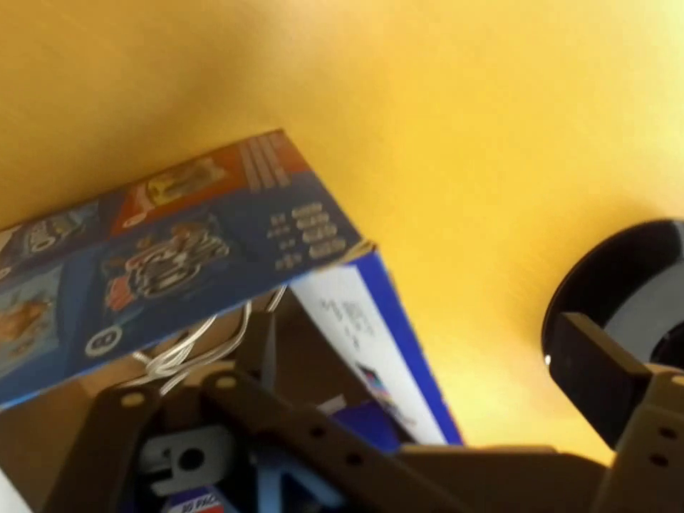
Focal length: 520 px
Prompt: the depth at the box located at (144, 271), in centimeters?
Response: 21.9

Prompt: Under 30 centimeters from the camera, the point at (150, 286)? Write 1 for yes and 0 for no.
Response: 1

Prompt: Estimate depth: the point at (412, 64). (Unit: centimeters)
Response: 38.7

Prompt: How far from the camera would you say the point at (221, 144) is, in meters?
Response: 0.380

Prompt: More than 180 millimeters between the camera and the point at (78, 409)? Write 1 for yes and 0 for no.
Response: 1

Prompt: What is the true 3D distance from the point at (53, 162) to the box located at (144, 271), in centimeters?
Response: 19.6

